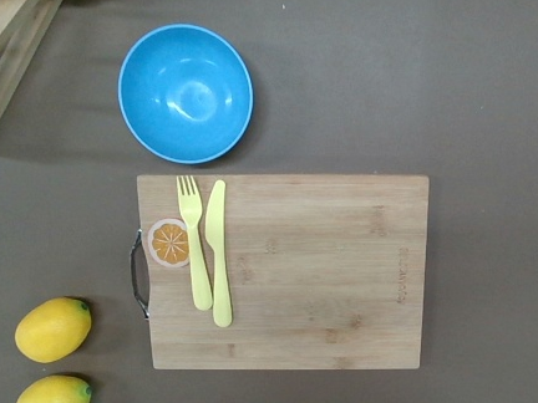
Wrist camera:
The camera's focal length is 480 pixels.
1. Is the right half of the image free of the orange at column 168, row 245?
yes
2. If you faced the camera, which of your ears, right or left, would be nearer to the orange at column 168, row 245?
right
